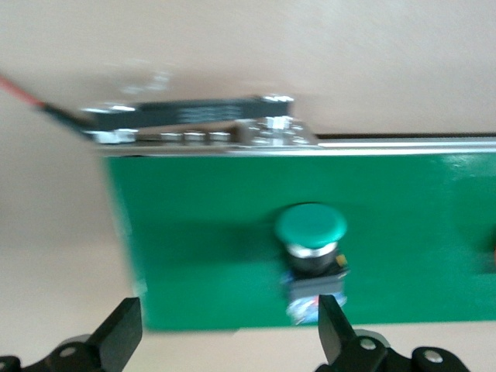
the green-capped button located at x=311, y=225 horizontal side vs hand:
Right.
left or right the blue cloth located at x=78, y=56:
Not found.
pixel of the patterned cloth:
No patterned cloth visible.
